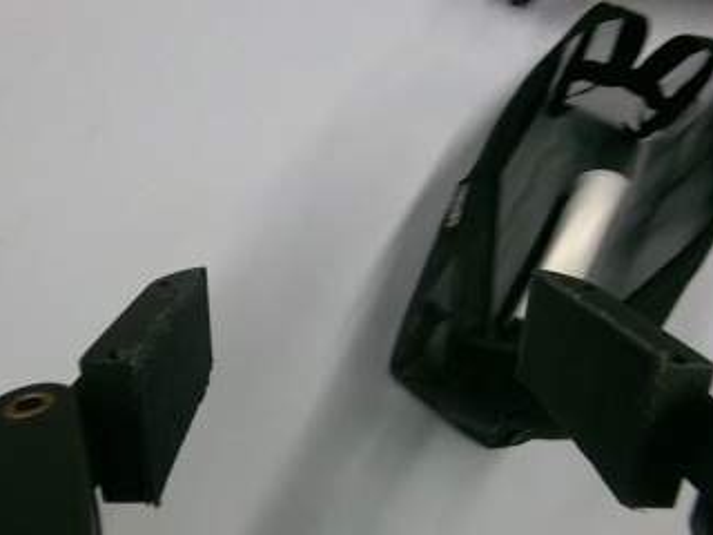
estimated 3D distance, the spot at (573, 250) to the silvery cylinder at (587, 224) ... 1.6 cm
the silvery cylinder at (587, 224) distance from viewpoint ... 23.5 cm
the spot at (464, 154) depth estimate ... 27.0 cm
